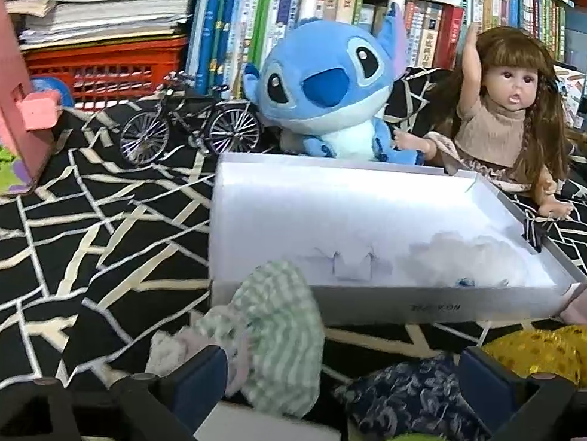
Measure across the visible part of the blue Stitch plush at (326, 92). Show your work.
Real span ≈ 15.9 cm
Edge pixels: (251, 101), (393, 85)
Apparent span = √((393 - 251)² + (101 - 85)²) = 143 px
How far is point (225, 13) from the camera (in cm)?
46.9
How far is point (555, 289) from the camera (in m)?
0.325
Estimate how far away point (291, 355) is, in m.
0.202
